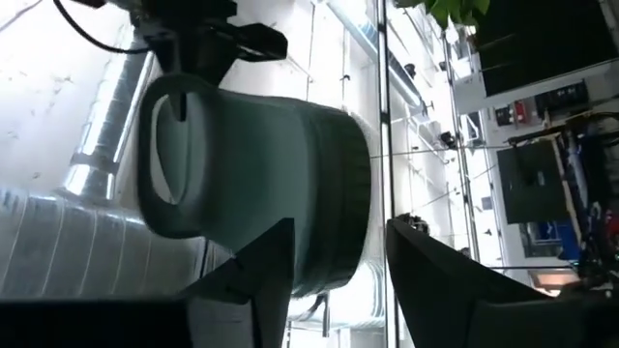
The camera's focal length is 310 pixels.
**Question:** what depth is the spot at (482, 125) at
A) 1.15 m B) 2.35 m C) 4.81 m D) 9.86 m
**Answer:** C

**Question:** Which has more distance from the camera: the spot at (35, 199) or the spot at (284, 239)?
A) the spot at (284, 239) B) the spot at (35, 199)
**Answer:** B

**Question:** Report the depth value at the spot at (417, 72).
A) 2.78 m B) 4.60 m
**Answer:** B

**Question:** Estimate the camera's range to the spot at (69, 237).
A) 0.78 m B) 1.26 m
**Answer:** B

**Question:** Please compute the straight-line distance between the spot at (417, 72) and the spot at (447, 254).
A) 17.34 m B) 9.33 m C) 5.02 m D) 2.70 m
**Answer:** C

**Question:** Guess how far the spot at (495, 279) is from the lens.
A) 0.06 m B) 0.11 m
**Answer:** A

